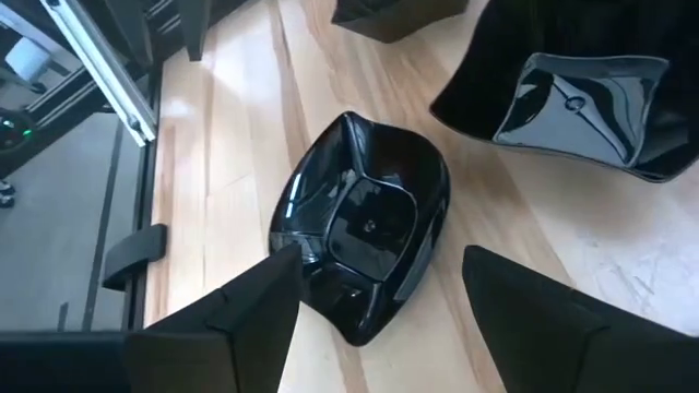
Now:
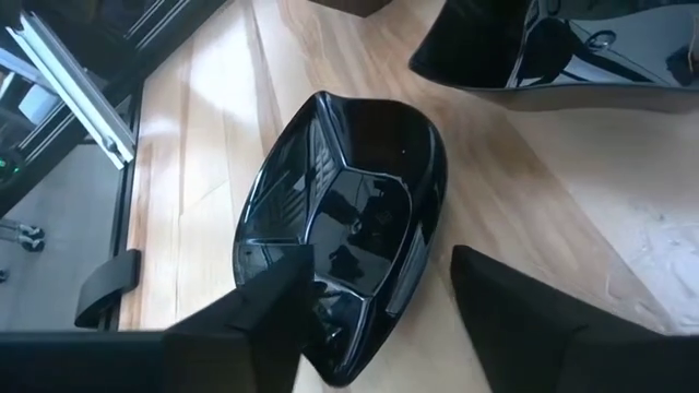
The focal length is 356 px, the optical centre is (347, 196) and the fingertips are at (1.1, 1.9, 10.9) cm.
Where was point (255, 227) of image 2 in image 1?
[299, 223]
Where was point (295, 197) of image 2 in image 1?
[328, 201]
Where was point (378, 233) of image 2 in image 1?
[388, 233]
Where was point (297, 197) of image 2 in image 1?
[329, 201]
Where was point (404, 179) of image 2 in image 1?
[414, 195]
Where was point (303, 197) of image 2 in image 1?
[332, 201]
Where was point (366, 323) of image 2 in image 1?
[377, 301]
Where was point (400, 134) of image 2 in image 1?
[414, 159]
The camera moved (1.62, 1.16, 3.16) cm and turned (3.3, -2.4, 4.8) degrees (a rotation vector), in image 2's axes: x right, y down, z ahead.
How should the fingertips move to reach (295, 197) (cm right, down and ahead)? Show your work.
Match in image 1: (328, 201)
Lens distortion: small
With the camera's turn undone = (328, 201) rotated by (-3.3, 2.4, -4.8) degrees = (344, 222)
Disparity in x = 344 - 295 = 49 px
Pixels from centre = 344 - 347 = -3 px
Depth = (focal length · move right - pixels from centre · move ahead) / disparity = (356 · 1.62 - (-3) · 3.16) / 49 = (576.72 - (-9.48)) / 49 = 586.2 / 49 = 12.0 cm
Right of the camera = (x - centre x) · depth / focal length = (295 - 347) · 12.0 / 356 = -1.8 cm
Down from the camera = (y - centre y) · depth / focal length = (197 - 196) · 12.0 / 356 = 0.0 cm
Offset = (right, down, depth) - fingertips = (-1.8, 0.0, 12.0) - (1.1, 1.9, 10.9) = (-2.9, -1.9, 1.1) cm
Would the fingertips close on that exact spot? no
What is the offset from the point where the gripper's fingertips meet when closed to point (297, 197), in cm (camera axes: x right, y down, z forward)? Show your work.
Match in image 1: (329, 201)
Lens distortion: small
With the camera's turn undone = (329, 201) rotated by (-3.3, 2.4, -4.8) degrees = (345, 222)
Disparity in x = 345 - 297 = 48 px
Pixels from centre = 345 - 347 = -2 px
Depth = (focal length · move right - pixels from centre · move ahead) / disparity = (356 · 1.62 - (-2) · 3.16) / 48 = (576.72 - (-6.32)) / 48 = 583.04 / 48 = 12.1 cm
Right of the camera = (x - centre x) · depth / focal length = (297 - 347) · 12.1 / 356 = -1.7 cm
Down from the camera = (y - centre y) · depth / focal length = (197 - 196) · 12.1 / 356 = 0.0 cm
Offset = (right, down, depth) - fingertips = (-1.7, 0.0, 12.1) - (1.1, 1.9, 10.9) = (-2.8, -1.9, 1.2) cm
Would the fingertips close on that exact spot? no
